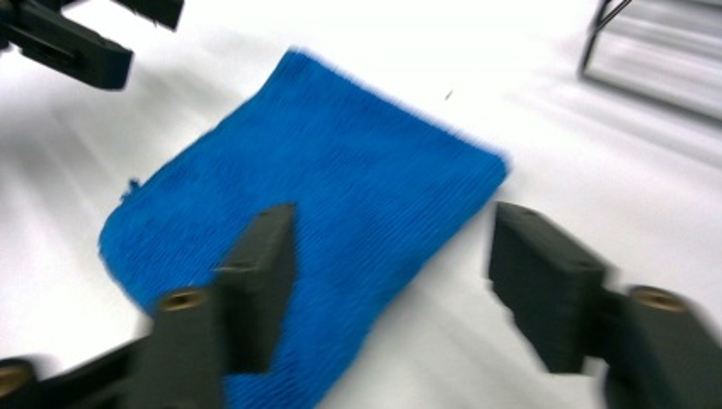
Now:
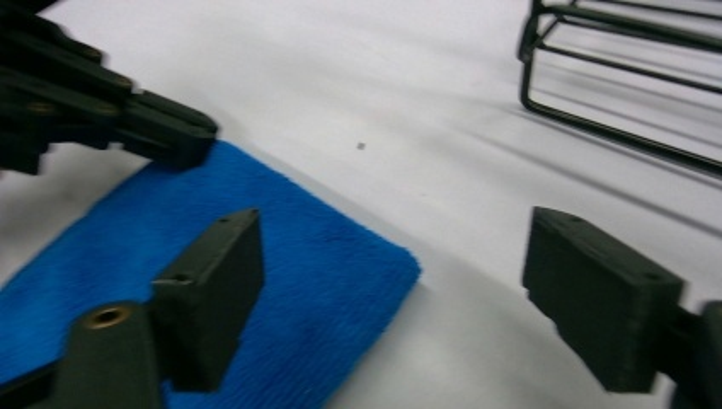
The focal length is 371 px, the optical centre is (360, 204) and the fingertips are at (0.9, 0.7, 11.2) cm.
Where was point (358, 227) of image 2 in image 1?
[451, 139]
